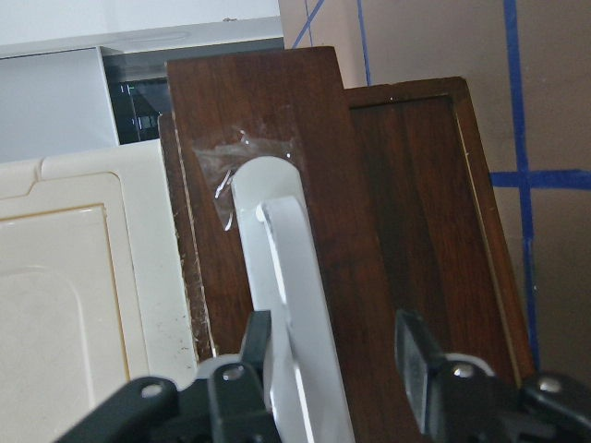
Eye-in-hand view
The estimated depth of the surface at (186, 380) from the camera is 0.23 meters.
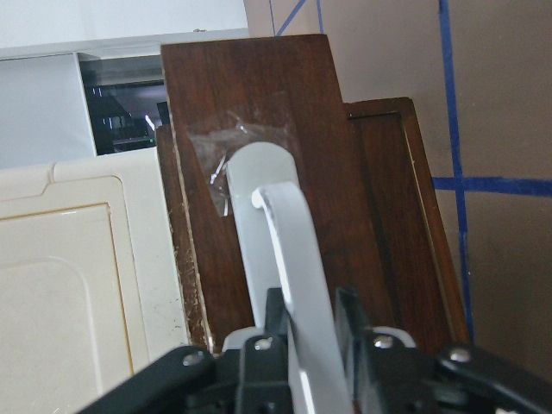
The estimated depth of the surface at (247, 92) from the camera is 0.18 meters.
